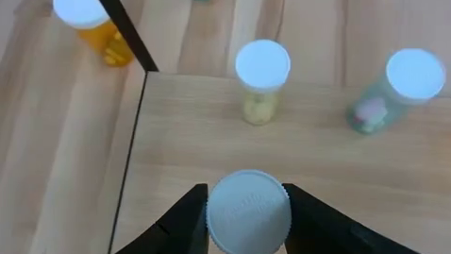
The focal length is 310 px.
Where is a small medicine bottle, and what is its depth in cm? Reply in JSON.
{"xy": [263, 63], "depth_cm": 14.6}
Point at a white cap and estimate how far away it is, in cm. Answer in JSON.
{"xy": [248, 211], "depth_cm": 9.1}
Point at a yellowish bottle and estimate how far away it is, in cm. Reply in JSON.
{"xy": [78, 8], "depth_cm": 21.3}
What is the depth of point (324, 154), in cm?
19.5
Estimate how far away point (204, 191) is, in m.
0.098
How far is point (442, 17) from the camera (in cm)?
26.3
